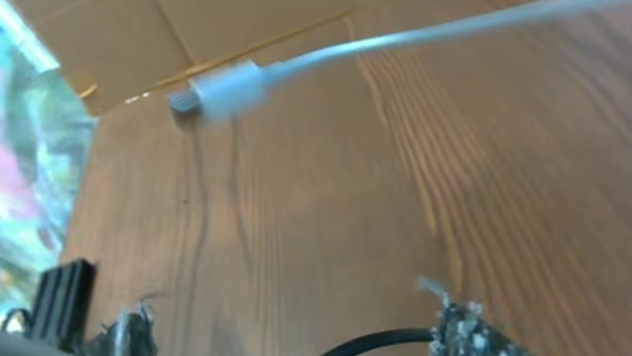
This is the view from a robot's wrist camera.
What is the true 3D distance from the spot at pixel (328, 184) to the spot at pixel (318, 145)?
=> 0.068 meters
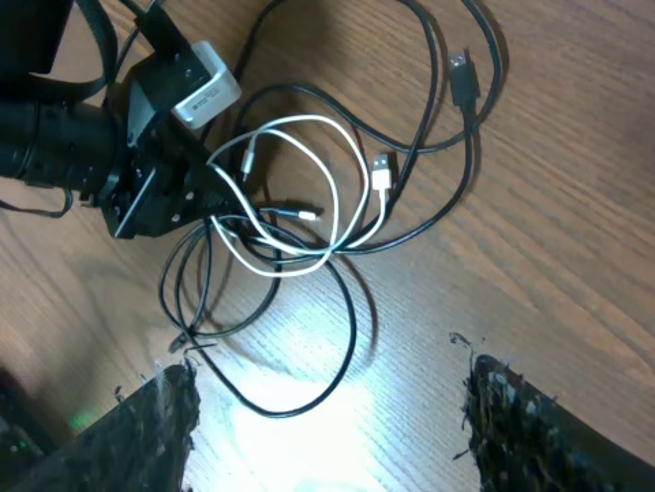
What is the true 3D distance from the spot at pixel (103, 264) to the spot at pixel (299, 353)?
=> 0.226 meters
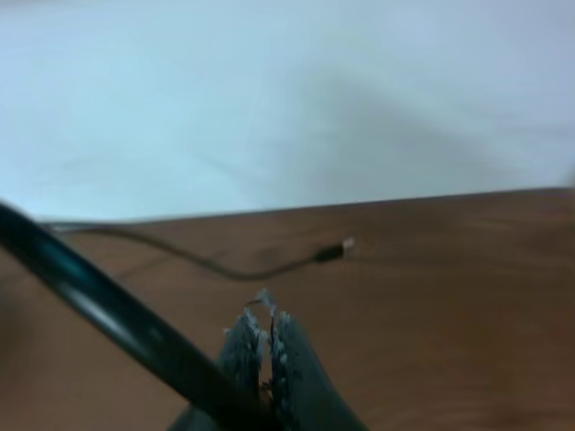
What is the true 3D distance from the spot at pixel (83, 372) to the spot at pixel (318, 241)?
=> 0.369 meters
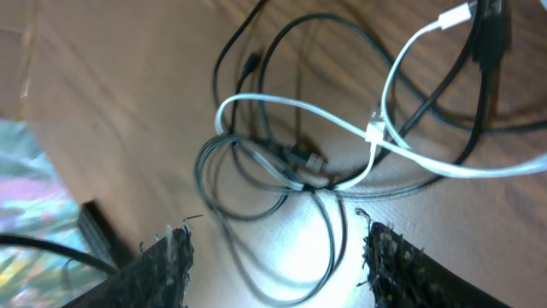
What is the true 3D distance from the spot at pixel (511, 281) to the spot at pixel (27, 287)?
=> 1.464 meters
